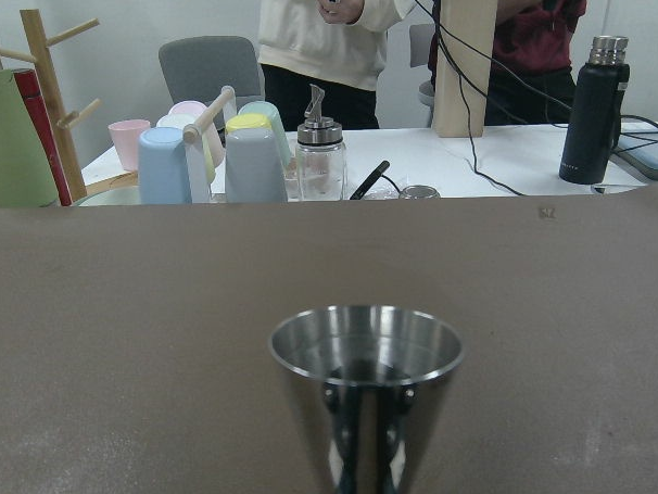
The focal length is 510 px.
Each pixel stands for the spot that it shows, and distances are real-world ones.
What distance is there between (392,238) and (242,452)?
253mm

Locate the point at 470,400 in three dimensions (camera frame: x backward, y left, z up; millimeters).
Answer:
(-278, -78, -84)

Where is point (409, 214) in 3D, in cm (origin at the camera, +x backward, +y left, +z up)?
(-50.0, -8.0, 3.2)

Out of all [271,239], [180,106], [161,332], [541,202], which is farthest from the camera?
[180,106]

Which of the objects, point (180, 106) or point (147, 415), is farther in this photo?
point (180, 106)

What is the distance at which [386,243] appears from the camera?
44.4cm

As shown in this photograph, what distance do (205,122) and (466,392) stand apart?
43.1 cm

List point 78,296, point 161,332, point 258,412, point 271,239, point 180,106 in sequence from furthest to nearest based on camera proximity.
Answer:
point 180,106, point 271,239, point 78,296, point 161,332, point 258,412

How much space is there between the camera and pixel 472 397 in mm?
279

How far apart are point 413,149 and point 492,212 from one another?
56.7cm

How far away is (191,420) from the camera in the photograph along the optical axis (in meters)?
0.27

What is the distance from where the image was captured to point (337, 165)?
582 millimetres

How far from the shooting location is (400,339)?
0.670 feet

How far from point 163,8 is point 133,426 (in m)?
2.25

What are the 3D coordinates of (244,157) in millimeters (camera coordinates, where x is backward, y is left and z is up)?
(-557, 93, 98)

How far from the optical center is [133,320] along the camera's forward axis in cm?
35.2

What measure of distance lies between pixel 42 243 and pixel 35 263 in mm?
37

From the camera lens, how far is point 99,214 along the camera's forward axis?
0.52 m

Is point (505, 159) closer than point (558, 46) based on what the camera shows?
Yes

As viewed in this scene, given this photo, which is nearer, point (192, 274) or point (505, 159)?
point (192, 274)

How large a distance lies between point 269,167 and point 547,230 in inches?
11.62

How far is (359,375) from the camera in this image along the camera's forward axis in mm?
201

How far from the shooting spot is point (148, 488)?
0.765 feet
